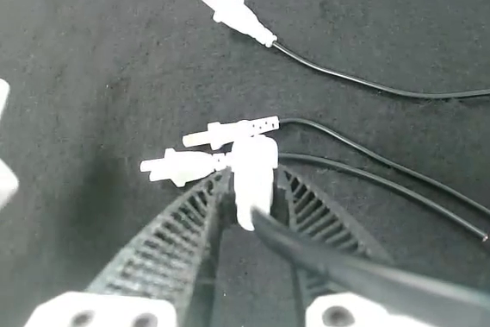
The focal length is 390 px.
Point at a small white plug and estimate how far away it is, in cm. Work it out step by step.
Pixel: (182, 168)
Edges: (181, 187), (185, 151)
Size in pixels = sqrt((185 - 181)^2 + (187 - 151)^2) = 36 px
Actual size: about 2.0 cm
Depth = focal length * actual size / size in pixels = 390 * 2.0 / 36 = 21.7 cm
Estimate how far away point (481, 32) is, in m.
0.214
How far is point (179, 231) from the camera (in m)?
0.099
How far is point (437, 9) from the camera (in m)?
0.224
